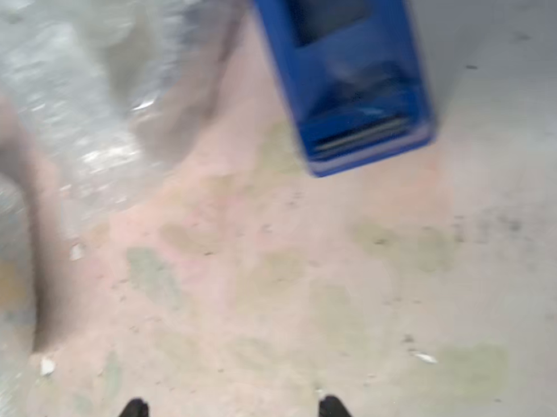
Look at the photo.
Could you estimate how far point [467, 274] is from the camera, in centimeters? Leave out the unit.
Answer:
20.8
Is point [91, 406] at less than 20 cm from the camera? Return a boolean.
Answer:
false
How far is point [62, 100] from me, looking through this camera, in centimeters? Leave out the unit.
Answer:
17.4
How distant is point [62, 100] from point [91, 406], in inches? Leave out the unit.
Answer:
8.7
